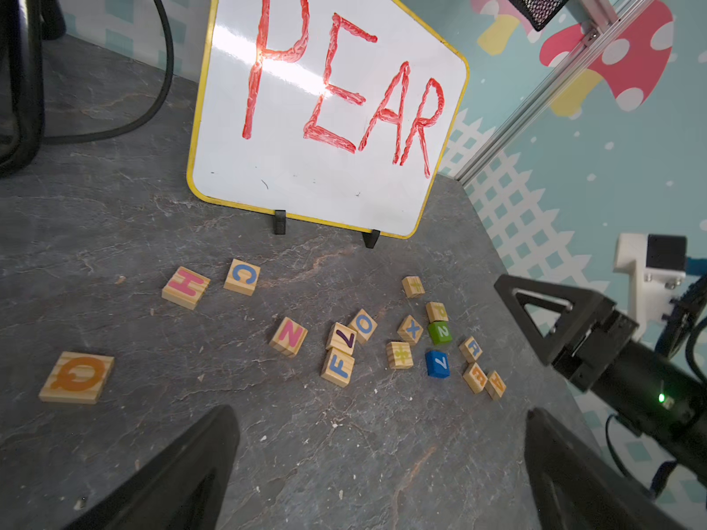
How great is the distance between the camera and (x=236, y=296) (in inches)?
13.20

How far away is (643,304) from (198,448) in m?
0.31

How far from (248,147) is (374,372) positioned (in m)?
0.29

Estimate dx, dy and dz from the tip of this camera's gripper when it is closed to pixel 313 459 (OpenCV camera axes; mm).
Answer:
(-45, 126, 195)

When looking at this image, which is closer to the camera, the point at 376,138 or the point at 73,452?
the point at 73,452

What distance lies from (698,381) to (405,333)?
0.919 feet

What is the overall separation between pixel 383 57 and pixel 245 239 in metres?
0.28

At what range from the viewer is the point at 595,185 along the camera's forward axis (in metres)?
0.59

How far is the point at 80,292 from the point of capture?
0.27m

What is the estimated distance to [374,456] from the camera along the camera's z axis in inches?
12.63

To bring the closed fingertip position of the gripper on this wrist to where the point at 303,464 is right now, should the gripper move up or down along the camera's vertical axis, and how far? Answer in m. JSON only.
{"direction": "down", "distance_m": 0.126}

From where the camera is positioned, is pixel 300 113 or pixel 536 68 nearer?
pixel 300 113

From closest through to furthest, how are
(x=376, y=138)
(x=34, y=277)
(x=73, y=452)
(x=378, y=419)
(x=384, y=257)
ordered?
(x=73, y=452) < (x=34, y=277) < (x=378, y=419) < (x=376, y=138) < (x=384, y=257)

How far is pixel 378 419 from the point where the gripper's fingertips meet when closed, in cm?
27.6

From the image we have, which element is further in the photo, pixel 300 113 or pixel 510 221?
pixel 510 221

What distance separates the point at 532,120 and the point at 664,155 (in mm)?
288

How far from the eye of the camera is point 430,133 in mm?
456

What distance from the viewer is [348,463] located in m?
0.30

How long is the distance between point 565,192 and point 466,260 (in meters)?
0.28

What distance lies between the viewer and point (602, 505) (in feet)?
0.19

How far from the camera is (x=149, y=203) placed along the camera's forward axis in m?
0.34

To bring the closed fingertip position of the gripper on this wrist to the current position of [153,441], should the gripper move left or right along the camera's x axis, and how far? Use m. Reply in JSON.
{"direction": "left", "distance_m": 0.161}

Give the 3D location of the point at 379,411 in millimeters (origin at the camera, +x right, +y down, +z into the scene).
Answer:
(32, 160, 349)

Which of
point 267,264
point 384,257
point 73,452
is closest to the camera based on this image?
point 73,452

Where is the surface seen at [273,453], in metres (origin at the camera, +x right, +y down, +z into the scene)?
(-0.070, 0.159, 0.278)

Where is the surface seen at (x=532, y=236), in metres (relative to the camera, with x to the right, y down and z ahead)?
(0.445, -0.066, 0.701)

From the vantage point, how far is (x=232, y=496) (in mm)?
251
